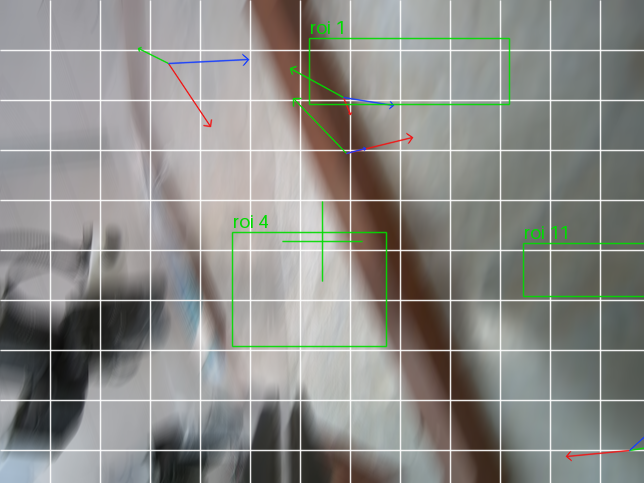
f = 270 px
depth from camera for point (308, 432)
~7.3 cm

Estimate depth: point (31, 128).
~62.4 cm

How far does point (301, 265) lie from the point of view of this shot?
~16.5 cm

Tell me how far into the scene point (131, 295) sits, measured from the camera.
~29.6 cm

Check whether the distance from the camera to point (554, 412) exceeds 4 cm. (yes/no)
Yes

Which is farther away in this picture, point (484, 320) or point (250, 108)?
Point (250, 108)

